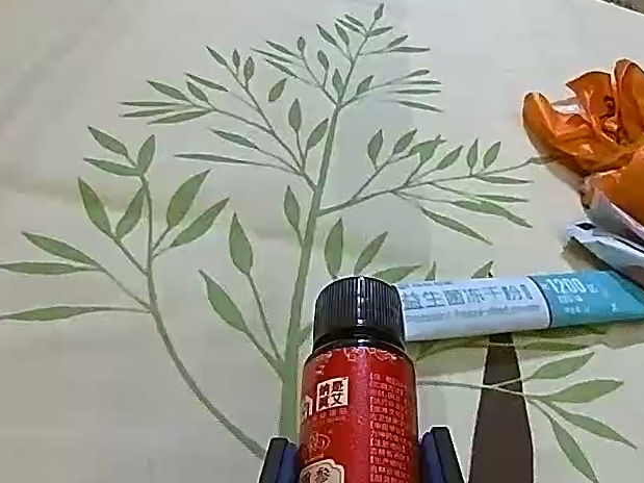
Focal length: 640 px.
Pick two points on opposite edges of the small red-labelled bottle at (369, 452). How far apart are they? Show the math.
Actual size ≈ 2.1 cm
Endpoints: (300, 452), (416, 452)
Size in the image = 416 - 300 = 116 px
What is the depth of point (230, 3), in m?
0.307
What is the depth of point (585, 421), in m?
0.167
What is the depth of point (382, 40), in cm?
30.2
